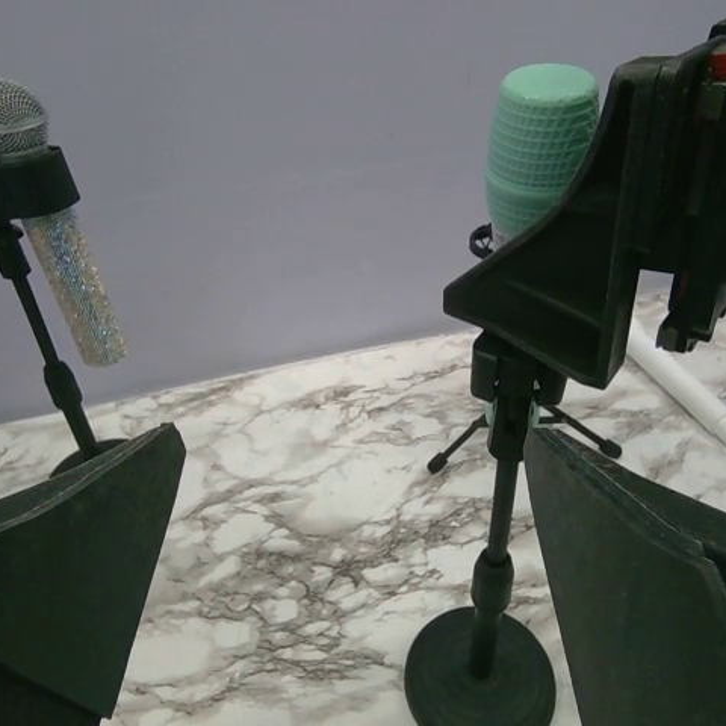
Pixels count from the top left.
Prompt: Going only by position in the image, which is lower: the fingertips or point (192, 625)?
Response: point (192, 625)

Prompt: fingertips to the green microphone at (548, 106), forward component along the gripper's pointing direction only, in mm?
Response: around 131 mm

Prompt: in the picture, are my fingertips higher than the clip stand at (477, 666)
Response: yes

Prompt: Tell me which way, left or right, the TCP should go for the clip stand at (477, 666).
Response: right

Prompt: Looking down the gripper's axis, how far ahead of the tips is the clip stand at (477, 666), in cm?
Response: around 2.4 cm

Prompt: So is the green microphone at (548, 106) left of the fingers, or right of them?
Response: right

